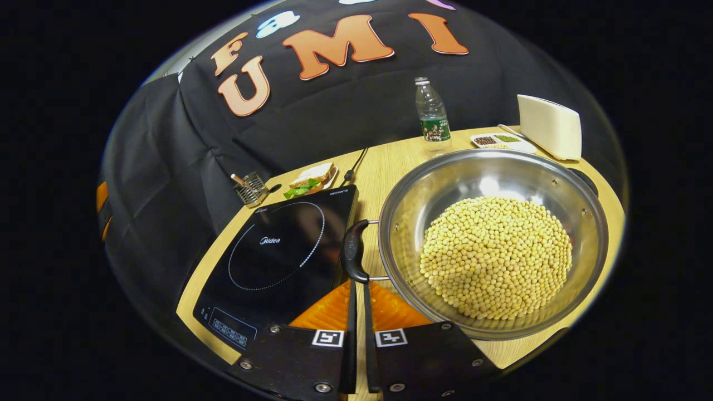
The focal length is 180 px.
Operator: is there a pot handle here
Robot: yep
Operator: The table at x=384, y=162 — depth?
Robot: approx. 46.1 cm
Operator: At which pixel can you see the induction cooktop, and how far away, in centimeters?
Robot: x=278, y=250, 22.3 cm
